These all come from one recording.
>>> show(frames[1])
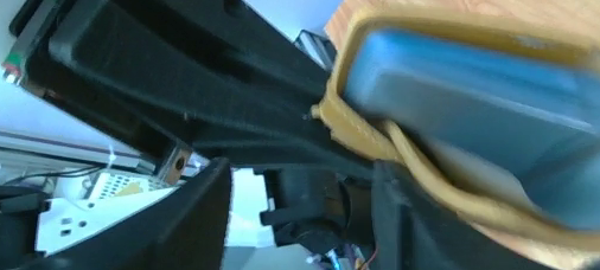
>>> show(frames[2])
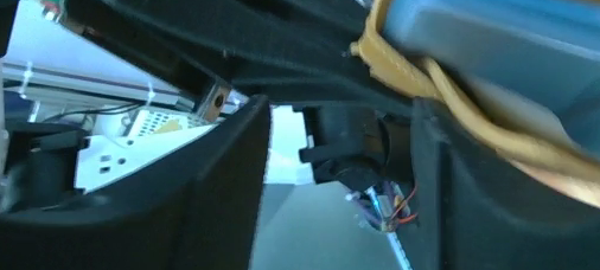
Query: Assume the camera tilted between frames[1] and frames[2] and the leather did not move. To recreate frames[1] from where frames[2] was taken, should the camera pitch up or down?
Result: up
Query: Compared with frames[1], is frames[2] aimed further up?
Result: no
